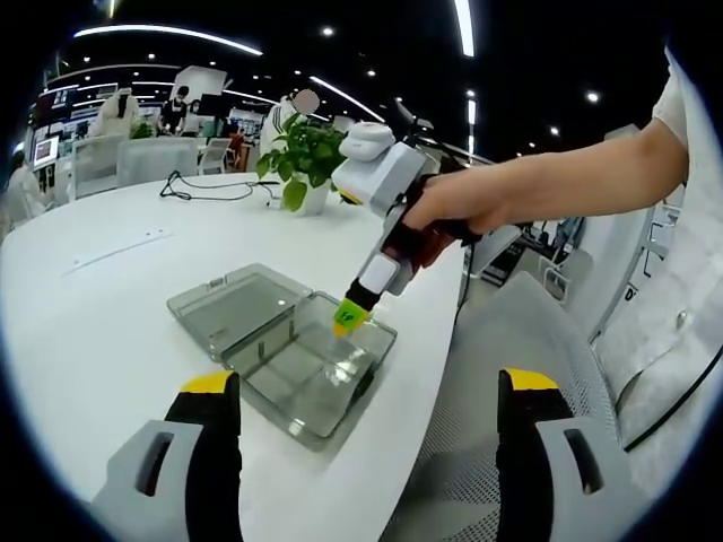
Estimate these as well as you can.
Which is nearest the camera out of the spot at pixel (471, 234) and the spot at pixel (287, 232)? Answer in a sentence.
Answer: Out of the spot at pixel (471, 234) and the spot at pixel (287, 232), closest to the camera is the spot at pixel (471, 234).
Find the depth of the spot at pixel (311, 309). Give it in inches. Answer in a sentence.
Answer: Looking through the camera, the spot at pixel (311, 309) is about 11.5 inches away.
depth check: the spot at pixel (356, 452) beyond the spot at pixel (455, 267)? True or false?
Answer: false
